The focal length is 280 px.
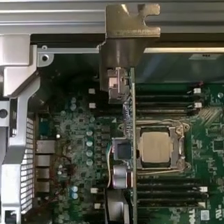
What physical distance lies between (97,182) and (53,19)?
26.1 cm

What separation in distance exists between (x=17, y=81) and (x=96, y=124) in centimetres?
16.6

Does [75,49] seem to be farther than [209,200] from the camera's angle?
No

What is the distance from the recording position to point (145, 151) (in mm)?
383

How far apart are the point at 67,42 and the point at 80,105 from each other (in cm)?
15.3

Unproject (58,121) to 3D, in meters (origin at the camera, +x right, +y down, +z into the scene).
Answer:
(-0.076, 0.013, 0.389)

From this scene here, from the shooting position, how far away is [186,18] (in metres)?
0.449

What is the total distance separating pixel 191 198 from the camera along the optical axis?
0.378m

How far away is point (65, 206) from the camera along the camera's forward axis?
1.221 feet

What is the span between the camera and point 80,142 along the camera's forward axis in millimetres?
385

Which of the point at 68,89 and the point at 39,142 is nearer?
the point at 39,142

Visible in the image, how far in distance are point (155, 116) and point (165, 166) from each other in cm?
7.1

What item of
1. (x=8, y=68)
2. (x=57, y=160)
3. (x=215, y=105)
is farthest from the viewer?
(x=215, y=105)

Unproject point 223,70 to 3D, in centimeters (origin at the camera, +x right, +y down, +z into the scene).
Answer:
(13.6, -5.0, 34.9)

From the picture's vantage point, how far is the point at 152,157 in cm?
38.3

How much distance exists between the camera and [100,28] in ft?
1.434

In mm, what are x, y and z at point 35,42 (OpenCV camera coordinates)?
(-70, -64, 248)

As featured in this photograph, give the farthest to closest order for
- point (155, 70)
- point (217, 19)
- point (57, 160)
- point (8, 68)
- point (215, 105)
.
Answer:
1. point (217, 19)
2. point (215, 105)
3. point (57, 160)
4. point (155, 70)
5. point (8, 68)

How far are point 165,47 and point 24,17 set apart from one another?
0.271m

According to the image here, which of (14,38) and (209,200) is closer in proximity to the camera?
(14,38)

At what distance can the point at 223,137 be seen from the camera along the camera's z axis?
1.314 ft

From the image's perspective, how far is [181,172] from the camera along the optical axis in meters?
0.389

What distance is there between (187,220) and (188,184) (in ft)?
0.161
